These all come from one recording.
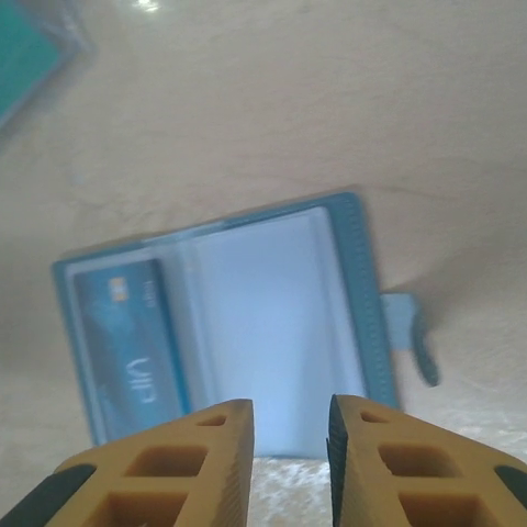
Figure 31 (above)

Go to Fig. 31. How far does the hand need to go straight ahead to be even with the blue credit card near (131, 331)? 97 mm
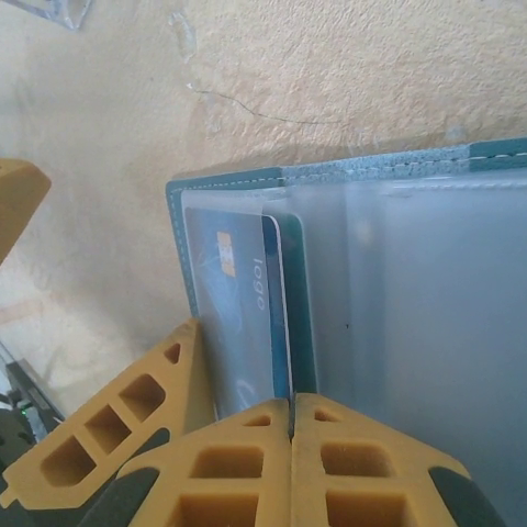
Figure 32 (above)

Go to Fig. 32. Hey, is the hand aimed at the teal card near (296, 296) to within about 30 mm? Yes
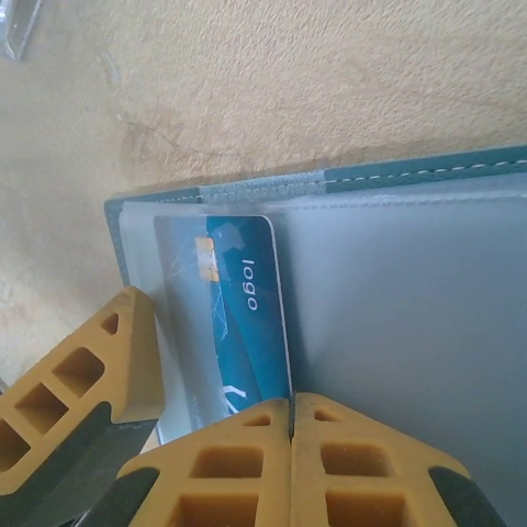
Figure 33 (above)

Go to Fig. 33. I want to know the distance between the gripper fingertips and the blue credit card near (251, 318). 24 mm
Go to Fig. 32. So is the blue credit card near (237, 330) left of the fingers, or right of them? Left
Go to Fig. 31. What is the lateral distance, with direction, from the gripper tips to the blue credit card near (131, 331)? Left by 78 mm
